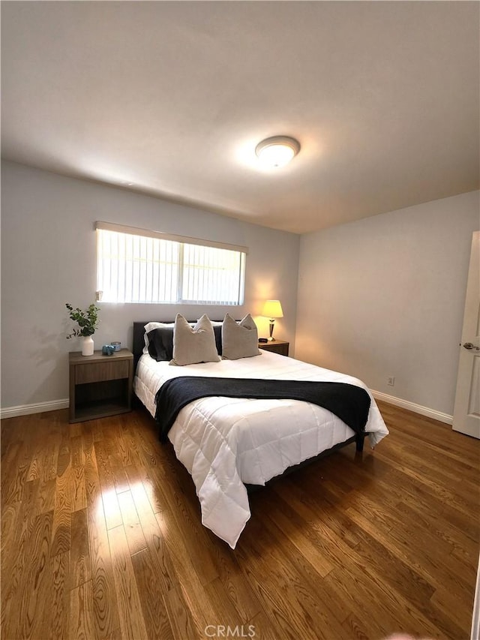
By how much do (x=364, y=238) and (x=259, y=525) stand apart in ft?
11.5

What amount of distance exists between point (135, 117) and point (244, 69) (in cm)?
81

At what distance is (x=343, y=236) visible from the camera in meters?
3.79

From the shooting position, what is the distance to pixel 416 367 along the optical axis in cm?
304

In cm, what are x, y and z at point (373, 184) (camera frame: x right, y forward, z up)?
(133, 254, 135)

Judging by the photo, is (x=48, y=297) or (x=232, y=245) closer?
(x=48, y=297)

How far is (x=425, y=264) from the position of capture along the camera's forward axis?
295 centimetres

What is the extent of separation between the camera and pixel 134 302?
10.0 ft

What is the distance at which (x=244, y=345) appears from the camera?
2.88m

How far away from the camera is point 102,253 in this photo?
2852 mm

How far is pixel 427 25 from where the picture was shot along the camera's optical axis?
3.55 feet

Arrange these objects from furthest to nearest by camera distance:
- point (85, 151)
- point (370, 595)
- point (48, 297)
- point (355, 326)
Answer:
point (355, 326) → point (48, 297) → point (85, 151) → point (370, 595)

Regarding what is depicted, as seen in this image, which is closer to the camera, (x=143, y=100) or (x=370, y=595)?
(x=370, y=595)

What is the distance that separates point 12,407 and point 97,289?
140cm

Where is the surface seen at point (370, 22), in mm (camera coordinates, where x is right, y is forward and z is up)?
(554, 1075, 1261)

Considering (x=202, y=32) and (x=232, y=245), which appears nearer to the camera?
(x=202, y=32)

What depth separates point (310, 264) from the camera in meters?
4.32

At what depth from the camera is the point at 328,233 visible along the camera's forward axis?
4027 millimetres

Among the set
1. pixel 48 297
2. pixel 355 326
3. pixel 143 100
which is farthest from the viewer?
pixel 355 326

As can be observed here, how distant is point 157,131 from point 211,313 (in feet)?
7.20

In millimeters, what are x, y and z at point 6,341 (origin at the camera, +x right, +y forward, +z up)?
(-2237, 2432, -201)

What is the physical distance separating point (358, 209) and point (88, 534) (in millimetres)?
3898

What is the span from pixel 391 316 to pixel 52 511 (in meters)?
3.69
